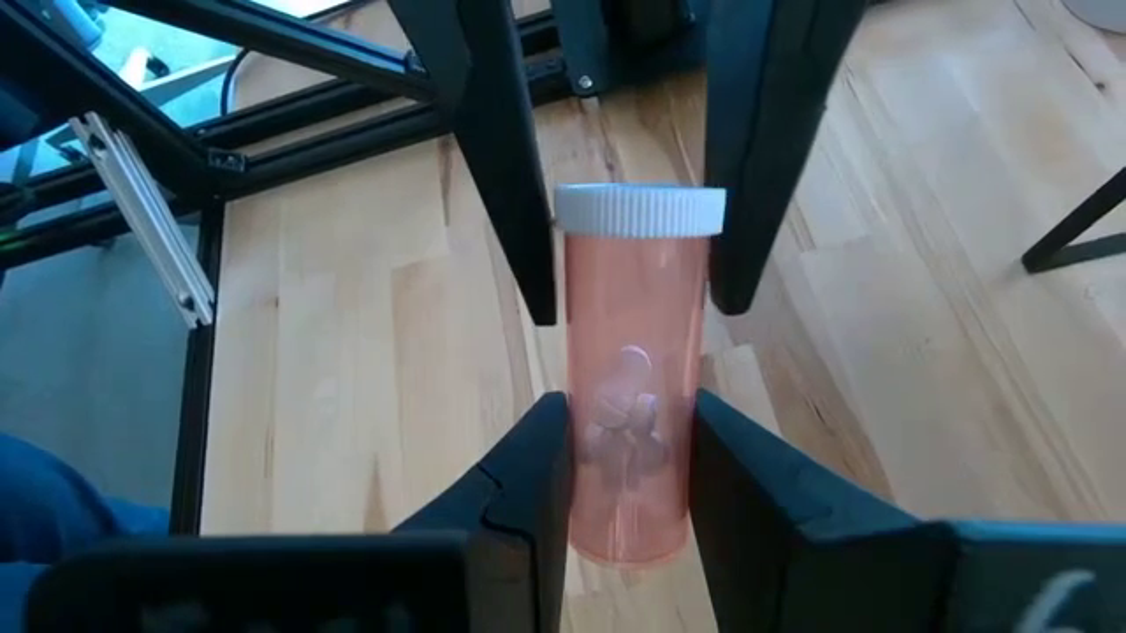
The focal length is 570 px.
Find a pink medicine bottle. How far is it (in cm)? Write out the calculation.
Position in the image: (628, 405)
Edge pixels: (639, 185), (639, 563)
Apparent size = 563 - 185 = 378 px
Physical size ≈ 6.2 cm
Distance from the camera = focal length · physical size / apparent size = 570 · 6.2 / 378 = 9.3 cm
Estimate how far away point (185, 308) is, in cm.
41.4
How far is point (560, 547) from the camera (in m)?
0.082
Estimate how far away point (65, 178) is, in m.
0.482
